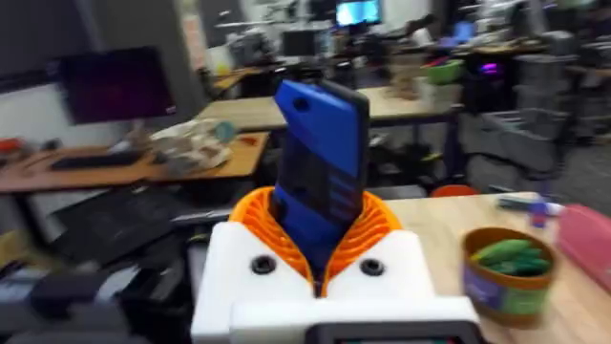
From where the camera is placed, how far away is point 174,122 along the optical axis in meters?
2.447

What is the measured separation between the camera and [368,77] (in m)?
4.656

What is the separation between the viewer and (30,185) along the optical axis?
1.413 metres

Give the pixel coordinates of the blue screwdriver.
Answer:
[320,162]

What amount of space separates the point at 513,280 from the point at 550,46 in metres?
3.218

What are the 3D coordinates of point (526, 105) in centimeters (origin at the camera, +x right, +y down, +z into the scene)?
(191.4, -53.9, 307.9)

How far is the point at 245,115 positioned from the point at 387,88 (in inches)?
42.36

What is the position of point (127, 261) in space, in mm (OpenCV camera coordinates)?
(-397, 207, 762)

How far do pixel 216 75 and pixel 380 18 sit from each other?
287.7cm

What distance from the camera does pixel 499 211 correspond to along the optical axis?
86.6 centimetres

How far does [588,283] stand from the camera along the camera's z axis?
60.9 centimetres

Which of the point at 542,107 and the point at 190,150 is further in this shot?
the point at 542,107

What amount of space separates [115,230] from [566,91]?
331.5cm

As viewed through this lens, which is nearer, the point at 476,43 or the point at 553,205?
the point at 553,205

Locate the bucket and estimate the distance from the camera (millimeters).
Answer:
(506, 272), 548 millimeters

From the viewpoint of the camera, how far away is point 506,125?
10.145 ft

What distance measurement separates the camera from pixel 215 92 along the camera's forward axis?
9.453 feet

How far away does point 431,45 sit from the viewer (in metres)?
4.557

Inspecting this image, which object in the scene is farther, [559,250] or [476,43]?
[476,43]
